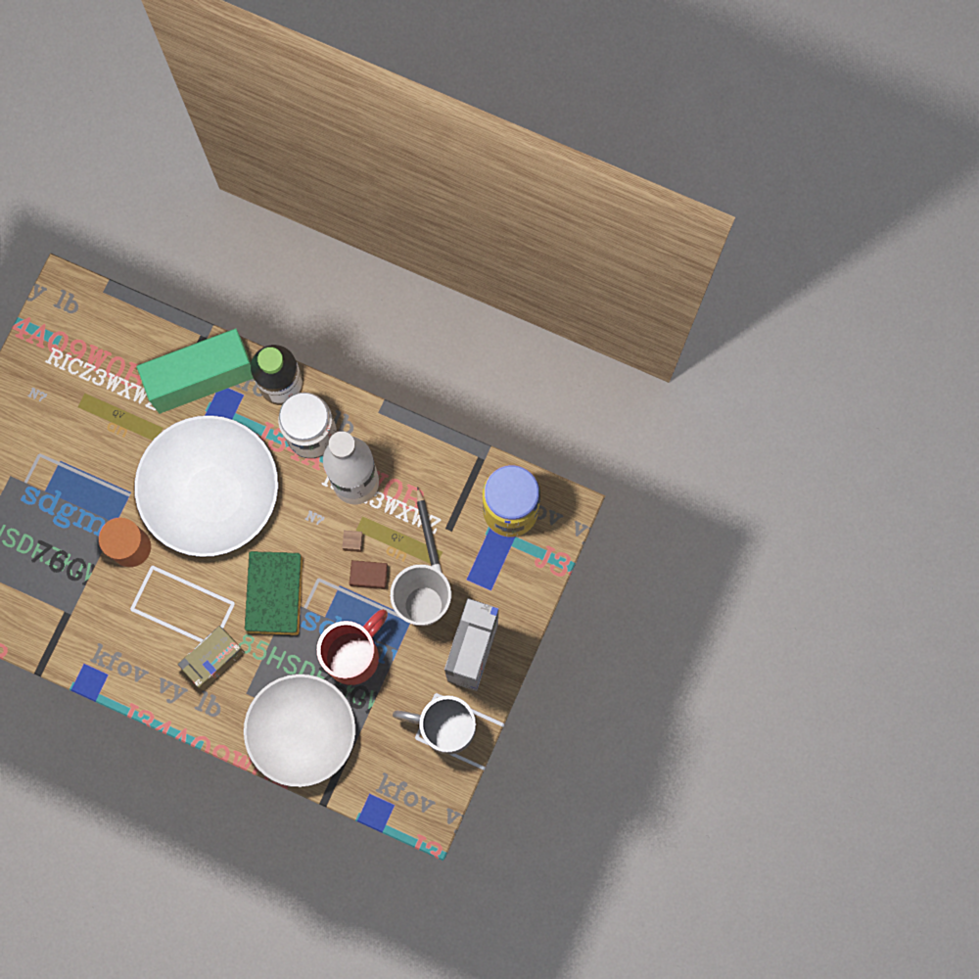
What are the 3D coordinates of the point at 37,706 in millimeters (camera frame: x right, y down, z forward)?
(-717, 344, 2931)

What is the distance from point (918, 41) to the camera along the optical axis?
3140 mm

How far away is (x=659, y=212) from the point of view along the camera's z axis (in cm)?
231.5

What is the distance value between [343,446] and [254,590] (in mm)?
276

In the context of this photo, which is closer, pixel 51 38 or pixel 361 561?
pixel 361 561

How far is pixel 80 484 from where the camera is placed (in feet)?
7.788

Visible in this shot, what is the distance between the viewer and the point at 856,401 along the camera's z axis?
119.05 inches

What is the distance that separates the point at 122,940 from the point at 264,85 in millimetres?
1324

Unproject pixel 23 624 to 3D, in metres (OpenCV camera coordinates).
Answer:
(-0.591, 0.171, 2.340)

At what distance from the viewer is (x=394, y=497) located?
2.371 m

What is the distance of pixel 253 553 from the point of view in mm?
2327

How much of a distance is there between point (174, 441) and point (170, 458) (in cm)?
2.6

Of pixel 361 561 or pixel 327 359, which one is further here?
pixel 327 359

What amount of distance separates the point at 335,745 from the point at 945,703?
111.2cm

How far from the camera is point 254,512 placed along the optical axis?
7.711 feet

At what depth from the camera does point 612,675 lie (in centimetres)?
294.1

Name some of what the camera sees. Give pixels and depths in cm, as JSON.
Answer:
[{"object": "bowl", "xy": [299, 730], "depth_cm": 231.2}]

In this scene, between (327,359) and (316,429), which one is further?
(327,359)
